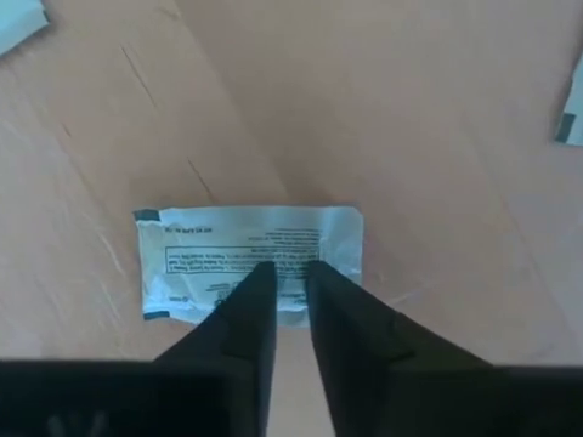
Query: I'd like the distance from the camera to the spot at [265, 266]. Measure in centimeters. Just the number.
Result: 9.7
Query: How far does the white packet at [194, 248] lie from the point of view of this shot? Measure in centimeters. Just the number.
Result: 9.9
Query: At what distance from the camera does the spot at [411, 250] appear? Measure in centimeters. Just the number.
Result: 10.5
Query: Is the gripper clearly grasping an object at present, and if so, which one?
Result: No clear grasp is visible
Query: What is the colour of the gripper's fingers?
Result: Black
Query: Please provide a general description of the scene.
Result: A flat, light brown surface with several creases or scratches is viewed through a wrist-mounted or hand-held camera. A pale packet with printed text lies near the centre, and parts of other pale items are visible at the upper left and right edges. Two dark gripper fingers extend from the bottom of the image and overlap the view of the central packet.
